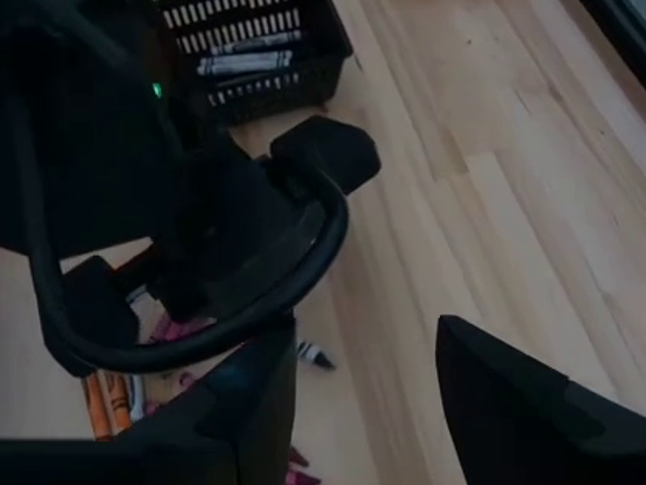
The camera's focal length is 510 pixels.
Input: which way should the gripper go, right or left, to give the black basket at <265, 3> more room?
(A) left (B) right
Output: B
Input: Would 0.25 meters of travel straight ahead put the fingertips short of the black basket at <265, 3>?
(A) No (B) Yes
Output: B
